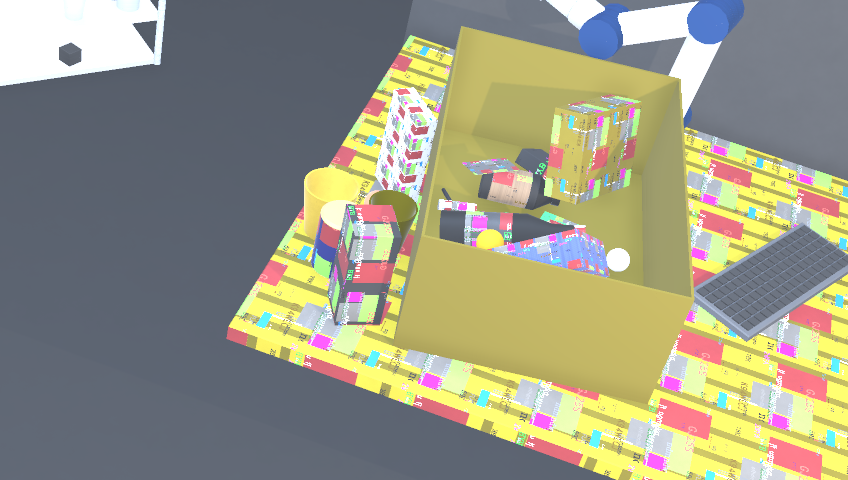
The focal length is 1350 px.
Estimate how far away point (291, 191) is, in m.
3.66
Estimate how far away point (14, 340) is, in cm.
305.2
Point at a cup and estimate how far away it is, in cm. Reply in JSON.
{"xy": [325, 191], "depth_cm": 220.9}
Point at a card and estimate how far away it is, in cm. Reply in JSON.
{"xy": [490, 166], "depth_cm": 232.5}
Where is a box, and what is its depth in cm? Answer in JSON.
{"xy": [363, 264], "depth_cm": 197.7}
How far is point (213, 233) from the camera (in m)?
3.47
